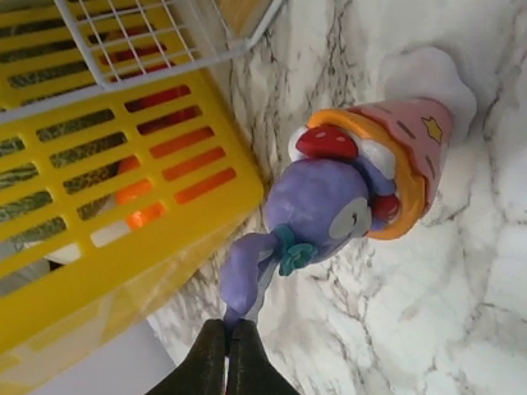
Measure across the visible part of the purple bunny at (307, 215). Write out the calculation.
True size: about 5.1 cm
Endpoints: (221, 282), (361, 174)
Size in pixels = sqrt((361 - 221)^2 + (282 - 174)^2) = 177 px
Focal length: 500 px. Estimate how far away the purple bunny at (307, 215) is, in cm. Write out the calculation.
Distance = focal length * true size / size in pixels = 500 * 5.1 / 177 = 14.4 cm
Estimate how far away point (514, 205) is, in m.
0.172
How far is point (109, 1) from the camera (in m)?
0.285
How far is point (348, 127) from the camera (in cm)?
14.6
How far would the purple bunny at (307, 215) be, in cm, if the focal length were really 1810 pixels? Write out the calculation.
Distance = focal length * true size / size in pixels = 1810 * 5.1 / 177 = 52.2 cm
